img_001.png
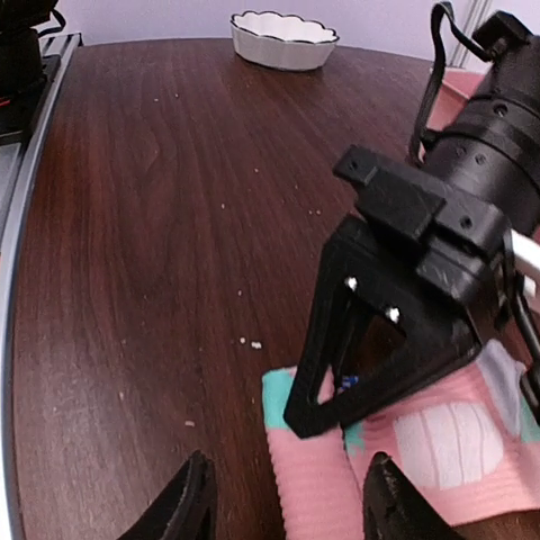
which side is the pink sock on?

Right

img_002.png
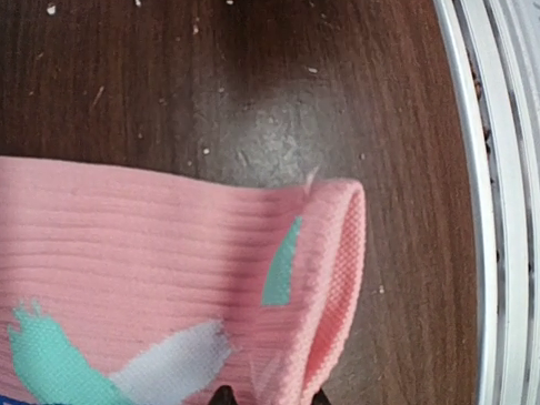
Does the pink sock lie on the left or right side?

Left

